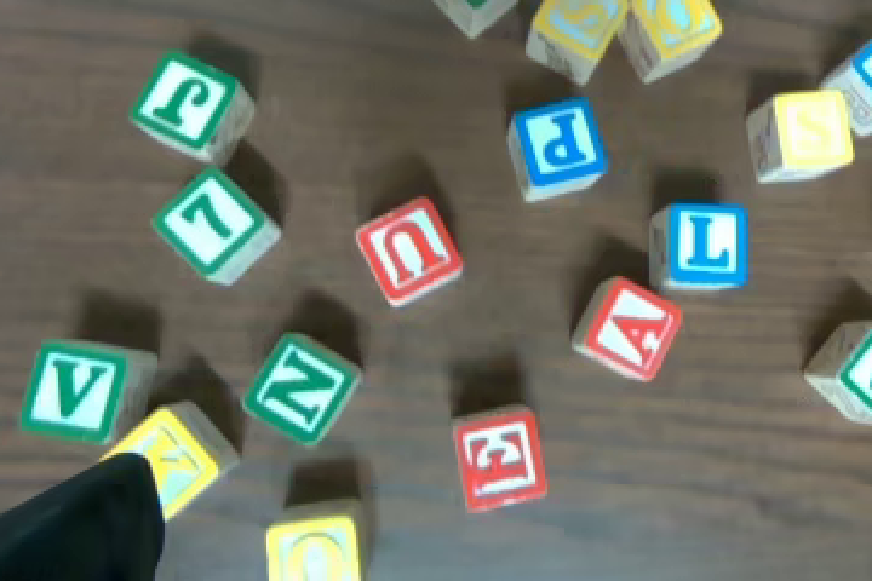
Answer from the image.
Query: Is the cropped cube at (194, 110) more than 40 centimetres from the gripper's fingertips in a straight line?
Result: nope
Query: Considering only the vertical axis of the image, is the cropped cube at (194, 110) down or up from the green picture cube at (308, 381)?
Result: up
Query: is the green picture cube at (308, 381) on the right or left of the robot hand in this shot?
Result: left
